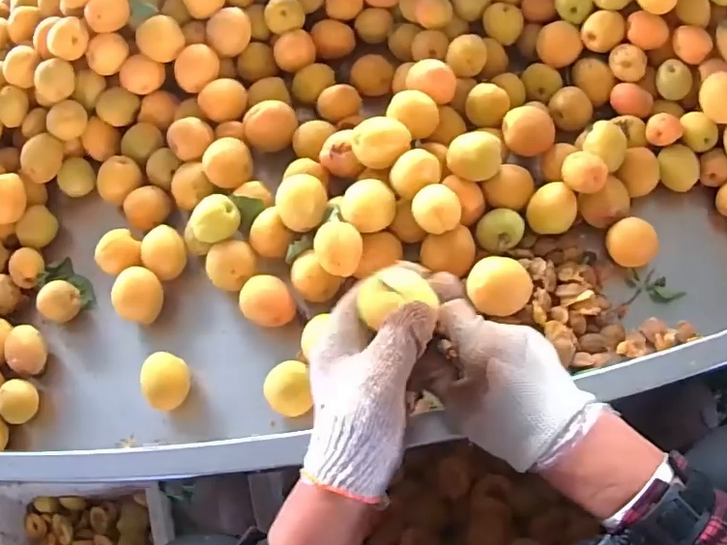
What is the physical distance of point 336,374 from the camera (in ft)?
1.14

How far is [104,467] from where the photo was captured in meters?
0.46

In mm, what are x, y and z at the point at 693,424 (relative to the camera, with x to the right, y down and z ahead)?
(484, 240, 772)

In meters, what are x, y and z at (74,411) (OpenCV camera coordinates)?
(-0.291, 0.148, 0.544)

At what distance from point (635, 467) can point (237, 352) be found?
0.38m

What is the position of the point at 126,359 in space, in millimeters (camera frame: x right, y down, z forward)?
(-236, 91, 561)

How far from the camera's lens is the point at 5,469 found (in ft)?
1.55

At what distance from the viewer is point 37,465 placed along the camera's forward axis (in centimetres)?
46.7

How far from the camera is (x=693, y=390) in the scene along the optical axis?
781mm

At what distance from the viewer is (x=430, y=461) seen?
73.5 cm

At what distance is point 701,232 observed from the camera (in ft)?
1.72

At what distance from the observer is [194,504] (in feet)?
2.91

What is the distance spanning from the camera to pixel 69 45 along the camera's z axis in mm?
572
